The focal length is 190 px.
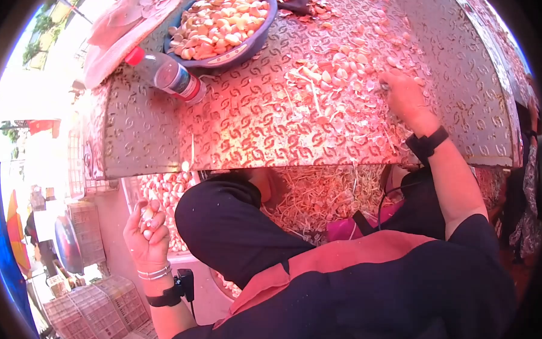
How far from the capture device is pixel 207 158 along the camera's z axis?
0.407 meters

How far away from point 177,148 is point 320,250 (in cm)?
39.2

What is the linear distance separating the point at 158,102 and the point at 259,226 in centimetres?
35.1

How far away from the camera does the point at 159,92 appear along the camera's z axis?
0.341m

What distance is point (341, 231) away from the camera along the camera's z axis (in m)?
0.580

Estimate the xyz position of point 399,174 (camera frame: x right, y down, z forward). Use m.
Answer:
(0.471, 0.011, 0.564)

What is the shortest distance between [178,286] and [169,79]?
1.286 ft

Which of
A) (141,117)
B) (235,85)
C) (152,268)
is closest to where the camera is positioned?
(152,268)

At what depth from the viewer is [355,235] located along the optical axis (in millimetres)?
552

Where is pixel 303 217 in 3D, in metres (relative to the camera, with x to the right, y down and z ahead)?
(0.129, 0.189, 0.710)

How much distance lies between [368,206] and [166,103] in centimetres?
72.1

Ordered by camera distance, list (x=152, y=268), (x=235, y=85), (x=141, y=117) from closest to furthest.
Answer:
1. (x=152, y=268)
2. (x=141, y=117)
3. (x=235, y=85)

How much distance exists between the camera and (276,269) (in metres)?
0.289

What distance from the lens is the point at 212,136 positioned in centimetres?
40.4

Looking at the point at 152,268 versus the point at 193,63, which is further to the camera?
the point at 193,63

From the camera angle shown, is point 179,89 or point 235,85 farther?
point 235,85

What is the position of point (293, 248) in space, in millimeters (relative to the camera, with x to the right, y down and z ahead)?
(50, 168, 372)

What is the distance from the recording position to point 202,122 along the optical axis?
40.9 cm

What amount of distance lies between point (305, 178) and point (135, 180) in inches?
26.88

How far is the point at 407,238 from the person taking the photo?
21.1cm

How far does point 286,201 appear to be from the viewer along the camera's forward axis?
72.0cm

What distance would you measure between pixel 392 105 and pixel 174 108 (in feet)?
1.577
